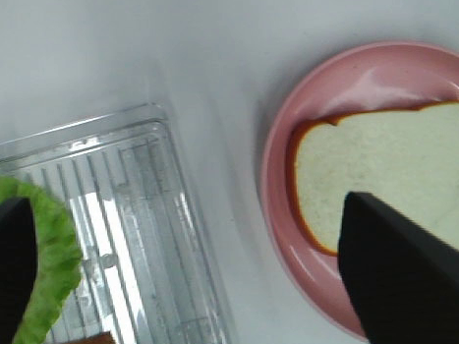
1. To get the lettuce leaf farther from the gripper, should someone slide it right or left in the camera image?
left
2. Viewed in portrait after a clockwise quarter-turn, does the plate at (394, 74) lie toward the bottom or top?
bottom
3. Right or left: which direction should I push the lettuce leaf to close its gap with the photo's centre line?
right
